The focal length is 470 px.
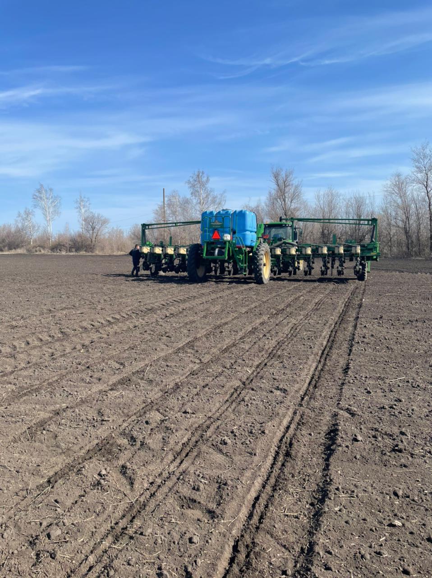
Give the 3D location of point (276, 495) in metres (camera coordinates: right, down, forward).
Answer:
(0.42, 1.45, 3.33)

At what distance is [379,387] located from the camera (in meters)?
5.60

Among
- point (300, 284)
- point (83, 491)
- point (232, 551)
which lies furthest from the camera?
point (300, 284)

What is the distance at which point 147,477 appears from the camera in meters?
3.55

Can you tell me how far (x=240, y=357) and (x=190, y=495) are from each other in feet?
12.0

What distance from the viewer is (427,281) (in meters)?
19.5

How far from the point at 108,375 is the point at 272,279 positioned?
1457cm

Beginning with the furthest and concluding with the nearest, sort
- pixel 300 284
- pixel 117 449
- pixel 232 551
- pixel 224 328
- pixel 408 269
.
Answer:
1. pixel 408 269
2. pixel 300 284
3. pixel 224 328
4. pixel 117 449
5. pixel 232 551

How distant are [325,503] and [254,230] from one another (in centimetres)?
1542

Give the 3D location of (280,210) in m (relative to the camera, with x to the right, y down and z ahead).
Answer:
(7.31, -8.84, 53.59)

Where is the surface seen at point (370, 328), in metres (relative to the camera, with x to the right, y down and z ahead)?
(2.98, 0.75, 9.12)

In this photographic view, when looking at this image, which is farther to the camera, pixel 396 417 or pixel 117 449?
pixel 396 417

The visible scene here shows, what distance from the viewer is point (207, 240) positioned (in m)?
17.2

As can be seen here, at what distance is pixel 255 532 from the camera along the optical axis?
2938mm

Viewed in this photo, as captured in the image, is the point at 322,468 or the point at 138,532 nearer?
the point at 138,532

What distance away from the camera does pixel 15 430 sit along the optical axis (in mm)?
4309

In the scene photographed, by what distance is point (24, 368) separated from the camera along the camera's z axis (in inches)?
244

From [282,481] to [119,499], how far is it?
3.88 ft

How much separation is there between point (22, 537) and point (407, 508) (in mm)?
2482

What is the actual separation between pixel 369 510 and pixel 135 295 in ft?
37.1

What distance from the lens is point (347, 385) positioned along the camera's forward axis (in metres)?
5.65

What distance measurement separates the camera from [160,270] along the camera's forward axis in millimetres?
20688

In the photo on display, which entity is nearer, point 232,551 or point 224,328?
point 232,551
